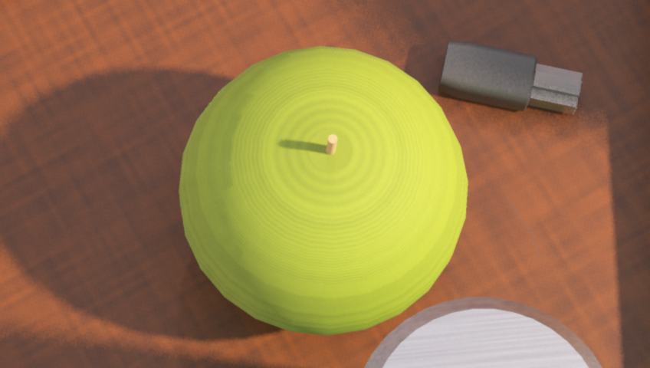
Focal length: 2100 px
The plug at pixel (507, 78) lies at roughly 648 millimetres from the camera.
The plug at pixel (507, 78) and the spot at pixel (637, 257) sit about 68 millimetres from each other.
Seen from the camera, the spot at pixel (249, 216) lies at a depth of 572 millimetres.
